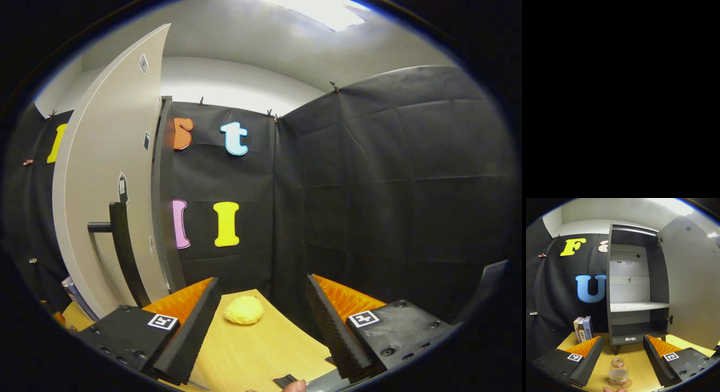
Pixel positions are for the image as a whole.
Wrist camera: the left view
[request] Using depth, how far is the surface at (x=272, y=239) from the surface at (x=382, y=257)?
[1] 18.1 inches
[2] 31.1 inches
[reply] 2
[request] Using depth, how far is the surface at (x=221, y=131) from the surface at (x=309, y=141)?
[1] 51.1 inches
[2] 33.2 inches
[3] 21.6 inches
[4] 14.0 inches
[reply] 3
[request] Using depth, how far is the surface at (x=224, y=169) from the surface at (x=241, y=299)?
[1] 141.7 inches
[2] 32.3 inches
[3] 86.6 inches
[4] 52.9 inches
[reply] 2
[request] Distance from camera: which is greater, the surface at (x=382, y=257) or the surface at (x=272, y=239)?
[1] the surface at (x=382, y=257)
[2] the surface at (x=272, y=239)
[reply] 2
